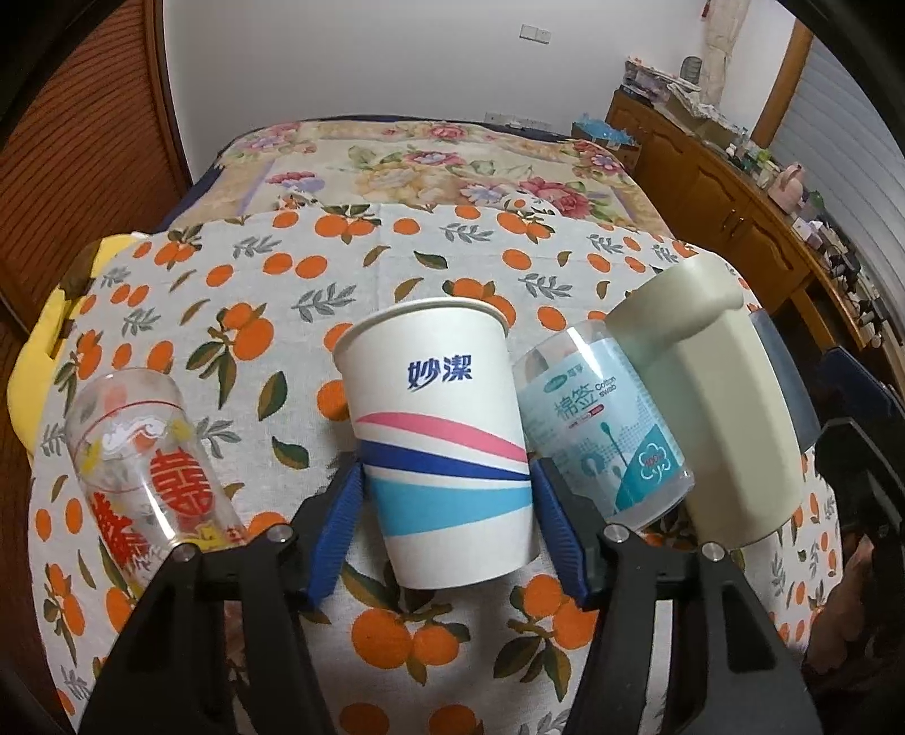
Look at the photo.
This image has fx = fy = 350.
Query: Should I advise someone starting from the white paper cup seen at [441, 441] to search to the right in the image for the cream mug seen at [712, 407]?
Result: yes
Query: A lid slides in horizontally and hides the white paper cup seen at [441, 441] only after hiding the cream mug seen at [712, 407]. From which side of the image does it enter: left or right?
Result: right
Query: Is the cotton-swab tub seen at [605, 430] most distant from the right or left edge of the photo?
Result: left
